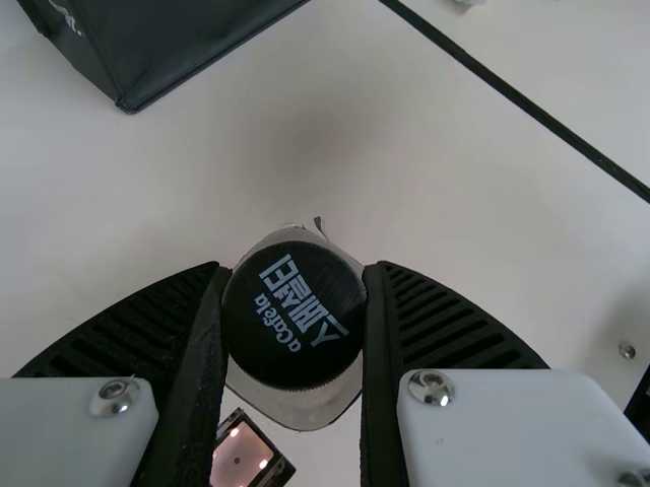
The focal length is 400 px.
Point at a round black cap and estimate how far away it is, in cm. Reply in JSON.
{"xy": [295, 299], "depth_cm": 10.4}
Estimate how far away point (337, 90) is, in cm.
36.8
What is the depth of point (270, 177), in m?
0.332
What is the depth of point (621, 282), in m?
0.336
